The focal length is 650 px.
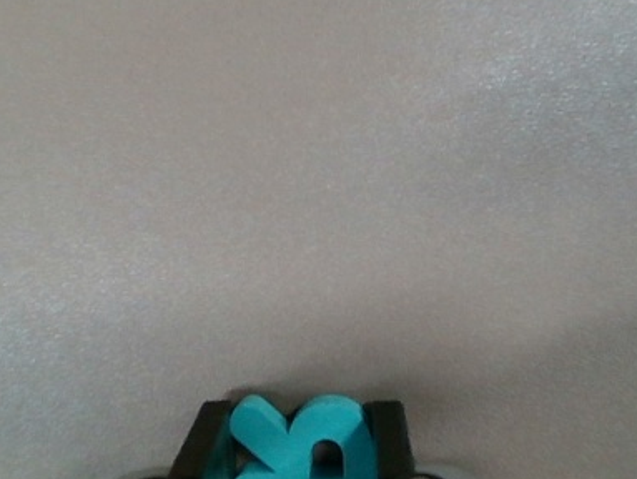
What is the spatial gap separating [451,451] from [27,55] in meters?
0.15

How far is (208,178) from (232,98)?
0.83 inches

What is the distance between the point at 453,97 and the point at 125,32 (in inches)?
3.39

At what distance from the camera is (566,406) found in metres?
0.16

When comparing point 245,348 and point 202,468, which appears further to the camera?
point 245,348

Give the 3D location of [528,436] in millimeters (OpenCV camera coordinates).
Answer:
(51, 48, 157)

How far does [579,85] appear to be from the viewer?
153 mm

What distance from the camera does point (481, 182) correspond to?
157 mm

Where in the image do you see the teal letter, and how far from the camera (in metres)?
(298, 454), 0.156 metres

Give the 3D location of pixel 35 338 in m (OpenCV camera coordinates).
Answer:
(-0.073, 0.025, 0.171)

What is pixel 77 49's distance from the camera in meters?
0.17

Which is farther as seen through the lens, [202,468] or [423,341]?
[423,341]

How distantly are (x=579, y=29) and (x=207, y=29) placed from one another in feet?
0.31

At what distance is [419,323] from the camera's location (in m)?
0.16

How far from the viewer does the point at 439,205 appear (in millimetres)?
158

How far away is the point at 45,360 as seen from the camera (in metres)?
0.17

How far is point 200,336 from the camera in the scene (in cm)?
16.6
